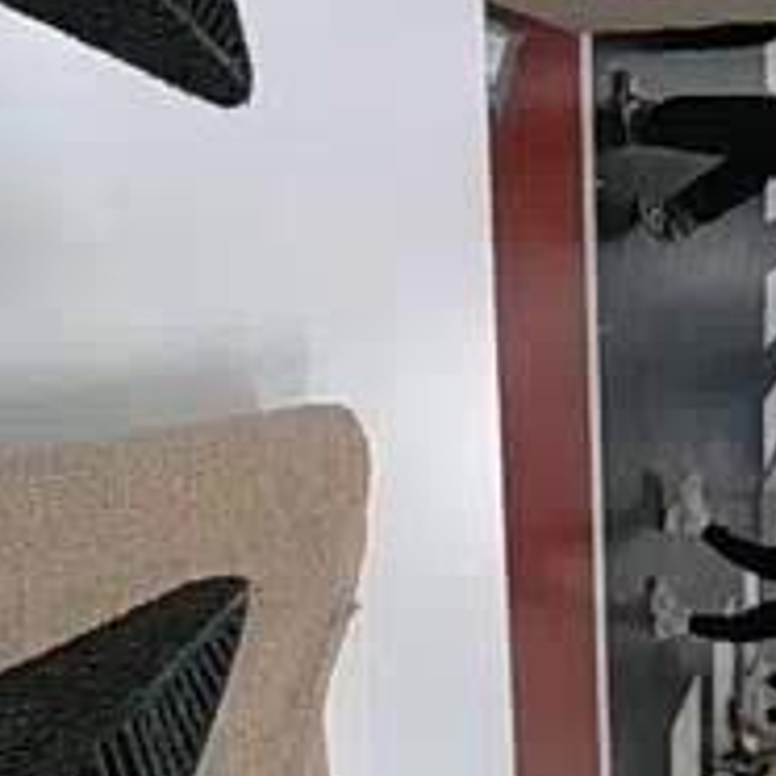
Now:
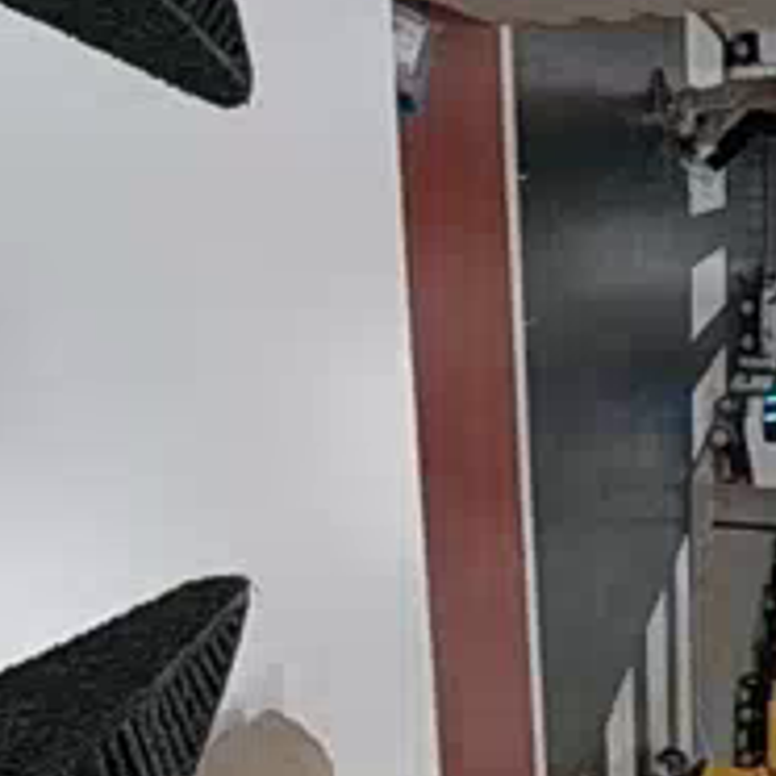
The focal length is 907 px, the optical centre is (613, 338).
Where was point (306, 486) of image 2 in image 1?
[399, 518]
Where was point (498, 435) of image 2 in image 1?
[570, 441]
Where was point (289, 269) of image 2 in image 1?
[387, 302]
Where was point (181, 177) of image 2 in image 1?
[287, 216]
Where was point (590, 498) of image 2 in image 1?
[660, 505]
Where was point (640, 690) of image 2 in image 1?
[706, 699]
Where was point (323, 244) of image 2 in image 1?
[419, 276]
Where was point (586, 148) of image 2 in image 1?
[662, 154]
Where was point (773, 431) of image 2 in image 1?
out of view
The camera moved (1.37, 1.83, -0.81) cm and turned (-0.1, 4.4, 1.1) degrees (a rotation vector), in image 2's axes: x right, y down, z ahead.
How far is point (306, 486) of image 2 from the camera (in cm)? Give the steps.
Match in image 1: (399, 518)
Lens distortion: small
Corrected for the turn = (399, 518) rotated by (0.1, -4.4, -1.1) degrees = (328, 525)
Shift in y = 525 - 486 = 39 px
Pixels from centre = 525 - 338 = 187 px
Depth = (focal length * move down - pixels from centre * move ahead) / shift = (907 * 1.83 - 187 * (-0.81)) / 39 = (1659.81 - (-151.47)) / 39 = 1811.28 / 39 = 46.4 cm
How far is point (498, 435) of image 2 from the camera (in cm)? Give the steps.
Match in image 1: (570, 441)
Lens distortion: small
Corrected for the turn = (570, 441) rotated by (0.1, -4.4, -1.1) degrees = (502, 442)
Shift in y = 442 - 435 = 7 px, too small to triangulate
Estimated depth: about 313.2 cm
